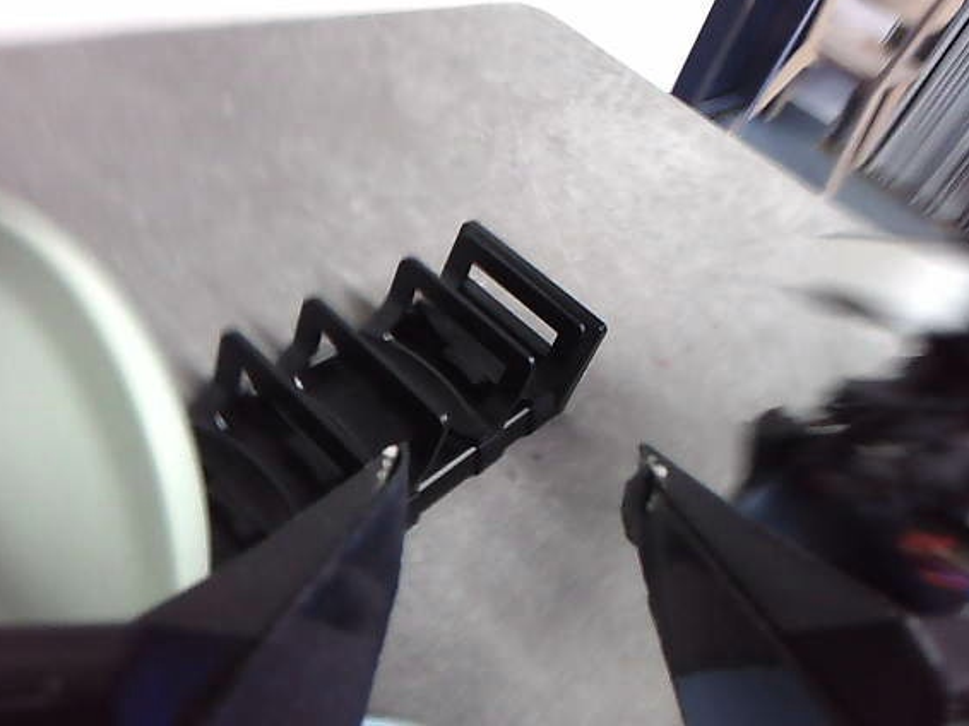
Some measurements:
Robot, how far forward along the gripper's pointing direction is the rack seen at x=423, y=367 from your fingertips?
A) 0.32 meters B) 0.17 meters C) 1.19 meters D) 0.62 meters
=> A)
Is the green plate seen at x=45, y=418 left or right of the gripper, and by how much?
A) 0.16 meters to the right B) 0.16 meters to the left
=> B)
How far should I advance the hand so its fingertips are level with the green plate seen at x=45, y=418?
A) 0.23 meters B) 0.04 meters C) 0.07 meters D) 0.13 meters
=> D)
